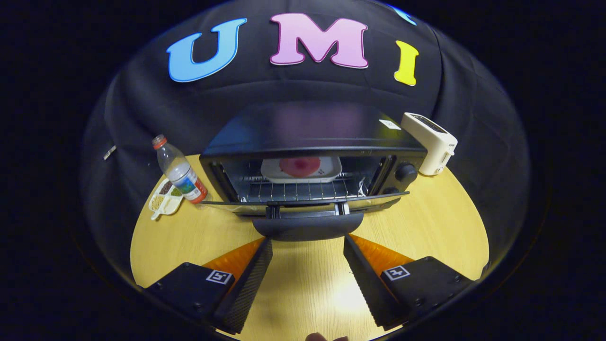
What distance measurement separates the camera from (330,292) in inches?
7.38

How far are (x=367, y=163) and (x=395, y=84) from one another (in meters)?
0.560

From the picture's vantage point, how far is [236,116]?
0.253m

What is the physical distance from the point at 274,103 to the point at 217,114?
30.5 centimetres

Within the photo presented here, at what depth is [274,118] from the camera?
23.6 centimetres

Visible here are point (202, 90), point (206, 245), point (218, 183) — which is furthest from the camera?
point (202, 90)

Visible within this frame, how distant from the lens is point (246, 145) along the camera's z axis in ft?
0.572

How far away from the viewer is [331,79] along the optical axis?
446 millimetres

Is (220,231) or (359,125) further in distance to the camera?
(220,231)

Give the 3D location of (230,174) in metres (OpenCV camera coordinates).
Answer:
(-0.121, -0.003, 0.223)

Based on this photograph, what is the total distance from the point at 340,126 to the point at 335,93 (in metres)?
0.389

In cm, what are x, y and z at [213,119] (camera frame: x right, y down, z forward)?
(-35.1, -24.7, 46.6)

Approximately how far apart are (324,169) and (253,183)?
160 mm

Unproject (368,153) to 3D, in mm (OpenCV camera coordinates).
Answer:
(74, -32, 176)

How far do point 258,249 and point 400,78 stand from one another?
81.0 cm

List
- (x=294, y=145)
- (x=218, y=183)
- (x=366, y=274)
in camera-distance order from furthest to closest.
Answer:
(x=218, y=183)
(x=294, y=145)
(x=366, y=274)

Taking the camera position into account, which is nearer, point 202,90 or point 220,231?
point 220,231

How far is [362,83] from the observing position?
1.537 feet

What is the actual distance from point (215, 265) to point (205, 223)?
0.259 metres

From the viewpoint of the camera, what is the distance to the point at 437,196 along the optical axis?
344mm

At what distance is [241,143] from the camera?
179mm

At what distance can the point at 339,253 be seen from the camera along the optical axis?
24.6 cm
